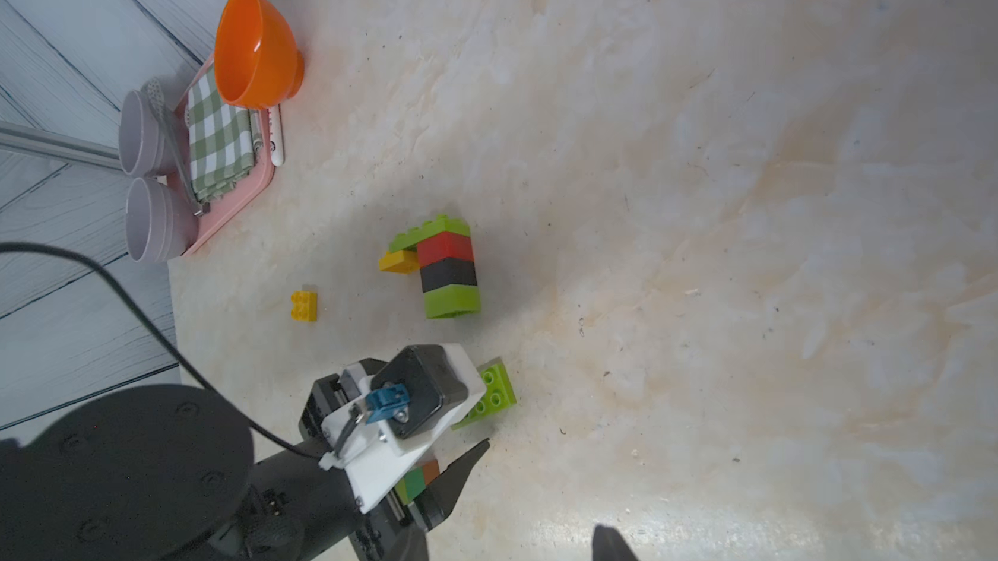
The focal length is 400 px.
<question>my fingertips and the green brick at 449,301, less than 9 cm apart?
(A) No (B) Yes</question>
<answer>A</answer>
<question>Q: how far are the fingertips from the yellow brick at 398,262?
(A) 12.5 cm (B) 26.9 cm (C) 5.8 cm (D) 2.7 cm</question>
<answer>B</answer>
